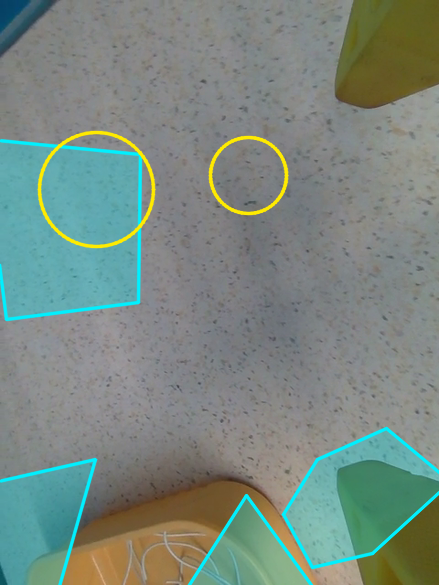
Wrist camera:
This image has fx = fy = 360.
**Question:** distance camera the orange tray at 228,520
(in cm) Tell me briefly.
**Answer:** Estimated at 22 cm.

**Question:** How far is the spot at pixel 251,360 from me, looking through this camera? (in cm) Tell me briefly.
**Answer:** Estimated at 25 cm.

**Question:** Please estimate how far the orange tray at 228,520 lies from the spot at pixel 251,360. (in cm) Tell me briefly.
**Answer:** It's about 10 cm.

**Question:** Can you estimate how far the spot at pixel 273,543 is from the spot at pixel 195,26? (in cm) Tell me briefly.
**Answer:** The distance is about 34 cm.

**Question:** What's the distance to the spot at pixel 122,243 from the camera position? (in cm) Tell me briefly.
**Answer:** It's roughly 28 cm from the lens.

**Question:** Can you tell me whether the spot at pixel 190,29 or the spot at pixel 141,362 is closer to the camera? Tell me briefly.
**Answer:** Pretty sure it's the spot at pixel 190,29.

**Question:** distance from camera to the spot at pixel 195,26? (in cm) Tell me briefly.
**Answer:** Around 23 cm.

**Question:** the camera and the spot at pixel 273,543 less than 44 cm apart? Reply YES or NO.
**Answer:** YES

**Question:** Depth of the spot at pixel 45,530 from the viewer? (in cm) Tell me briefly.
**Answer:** Somewhere near 39 cm.

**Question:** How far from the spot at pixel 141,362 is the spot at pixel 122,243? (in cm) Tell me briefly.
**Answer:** Best guess: 10 cm.

